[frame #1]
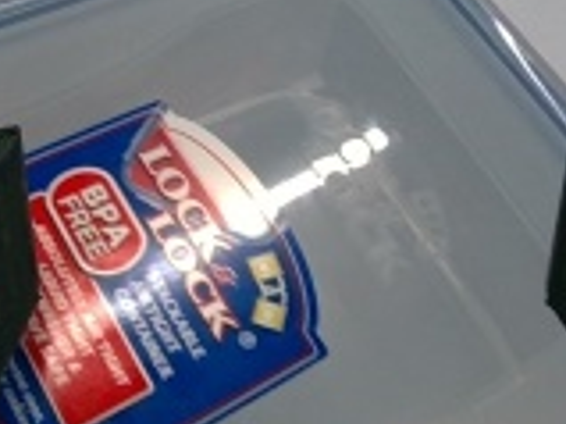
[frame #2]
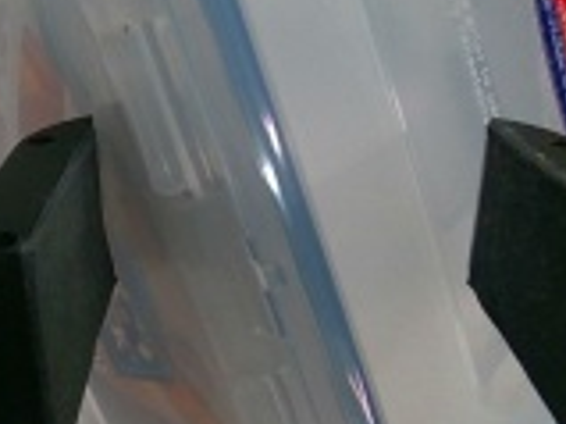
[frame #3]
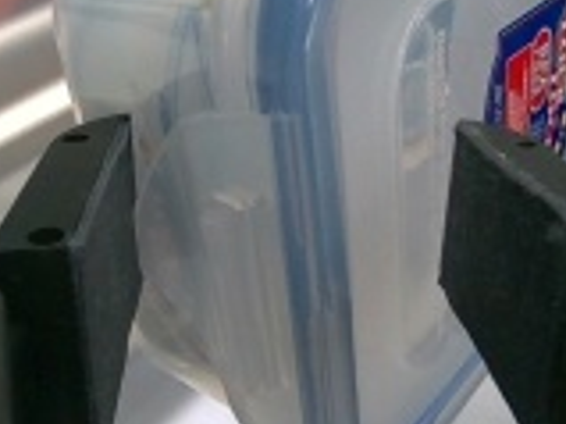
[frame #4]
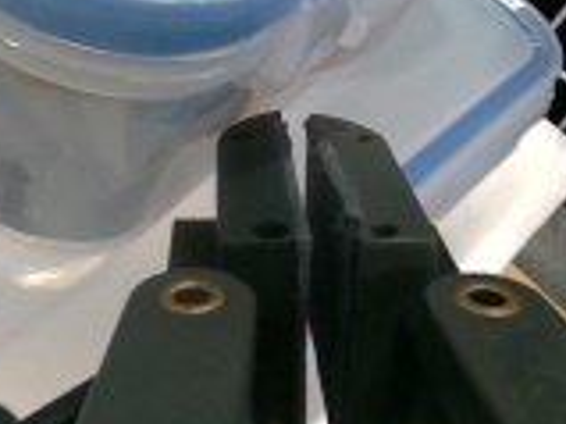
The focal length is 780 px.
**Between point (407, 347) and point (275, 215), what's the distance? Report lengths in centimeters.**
2.1

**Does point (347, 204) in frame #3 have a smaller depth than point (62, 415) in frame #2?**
No.

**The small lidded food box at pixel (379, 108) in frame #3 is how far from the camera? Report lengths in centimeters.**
10.7

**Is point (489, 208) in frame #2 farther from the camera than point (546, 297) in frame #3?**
Yes.

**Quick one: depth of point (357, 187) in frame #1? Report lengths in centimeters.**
21.3

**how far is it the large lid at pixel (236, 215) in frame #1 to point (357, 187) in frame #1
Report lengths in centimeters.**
3.9

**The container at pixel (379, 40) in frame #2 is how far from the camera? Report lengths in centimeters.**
12.5

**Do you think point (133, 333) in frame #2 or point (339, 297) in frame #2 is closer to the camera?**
point (339, 297) in frame #2

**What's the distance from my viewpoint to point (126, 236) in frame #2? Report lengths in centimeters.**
10.8

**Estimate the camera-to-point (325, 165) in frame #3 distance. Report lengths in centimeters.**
10.0

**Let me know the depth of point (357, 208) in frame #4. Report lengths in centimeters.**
8.9

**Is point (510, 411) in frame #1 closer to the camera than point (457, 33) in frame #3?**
No.

